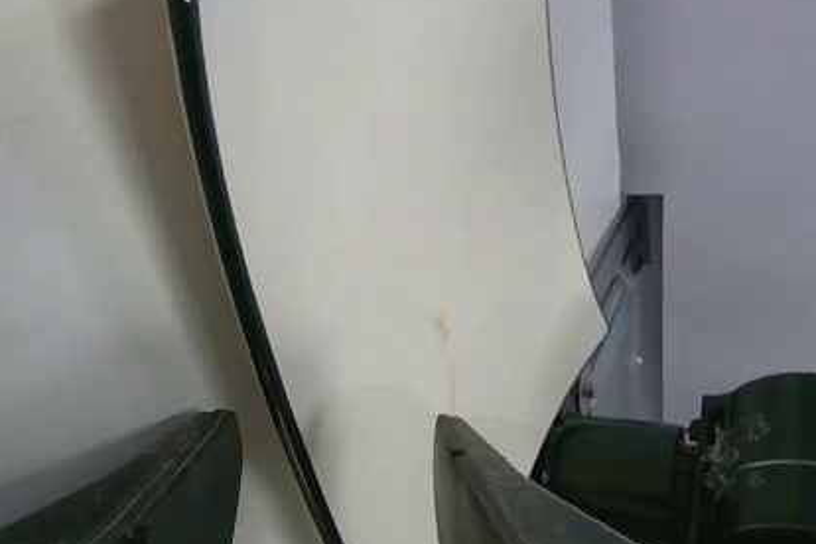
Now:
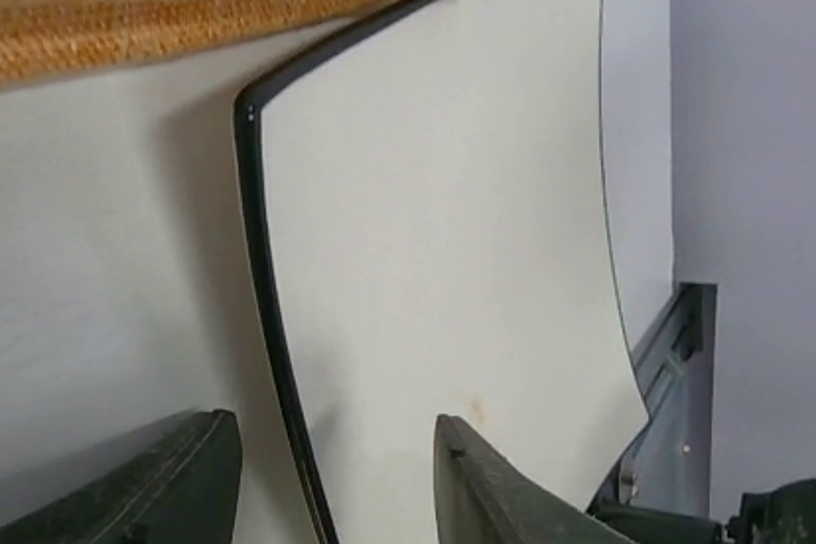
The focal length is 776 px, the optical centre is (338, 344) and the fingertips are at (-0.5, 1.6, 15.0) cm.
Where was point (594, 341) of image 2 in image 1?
[551, 253]
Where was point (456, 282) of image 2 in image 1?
[416, 197]
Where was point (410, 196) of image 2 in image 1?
[365, 102]
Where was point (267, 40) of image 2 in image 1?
out of view
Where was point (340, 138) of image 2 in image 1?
[286, 36]
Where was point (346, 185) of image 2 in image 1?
[297, 90]
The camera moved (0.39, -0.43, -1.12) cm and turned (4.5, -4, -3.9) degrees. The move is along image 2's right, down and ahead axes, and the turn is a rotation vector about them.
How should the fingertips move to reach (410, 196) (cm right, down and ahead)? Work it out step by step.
Same point in image 1: (365, 102)
Lens distortion: small
Corrected for the turn = (365, 102) rotated by (-4.5, 4, 3.9) degrees = (432, 170)
Shift in y = 170 - 196 = -26 px
Pixels from centre = 170 - 344 = -174 px
Depth = (focal length * move down - pixels from centre * move ahead) / shift = (776 * (-0.43) - (-174) * (-1.12)) / (-26) = (-333.68 - 194.88) / (-26) = -528.56 / (-26) = 20.3 cm
Right of the camera = (x - centre x) * depth / focal length = (410 - 338) * 20.3 / 776 = 1.9 cm
Down from the camera = (y - centre y) * depth / focal length = (196 - 344) * 20.3 / 776 = -3.9 cm
Offset = (right, down, depth) - fingertips = (1.9, -3.9, 20.3) - (-0.5, 1.6, 15.0) = (2.4, -5.5, 5.3) cm
Would closing now pinch that exact spot? no
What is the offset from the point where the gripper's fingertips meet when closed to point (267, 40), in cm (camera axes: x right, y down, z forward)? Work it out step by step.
Same point in image 1: out of view, so can't triangulate
Estimated depth ≈ 15.5 cm
Right of the camera = (x - centre x) * depth / focal length = (267 - 338) * 15.5 / 776 = -1.4 cm
Down from the camera = (y - centre y) * depth / focal length = (40 - 344) * 15.5 / 776 = -6.1 cm
Offset = (right, down, depth) - fingertips = (-1.4, -6.1, 15.5) - (-0.5, 1.6, 15.0) = (-0.9, -7.7, 0.5) cm
Would closing now pinch that exact spot? no
